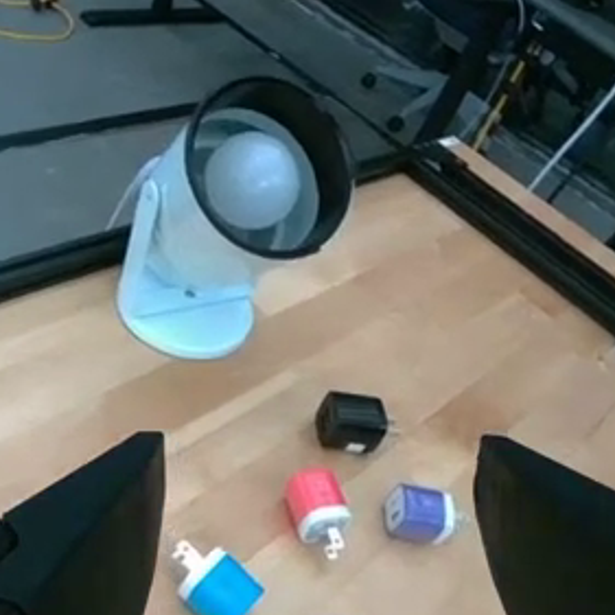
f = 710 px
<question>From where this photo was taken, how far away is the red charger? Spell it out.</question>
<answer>seventeen inches</answer>
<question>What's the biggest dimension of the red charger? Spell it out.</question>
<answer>two inches</answer>
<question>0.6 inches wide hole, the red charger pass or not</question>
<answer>no</answer>
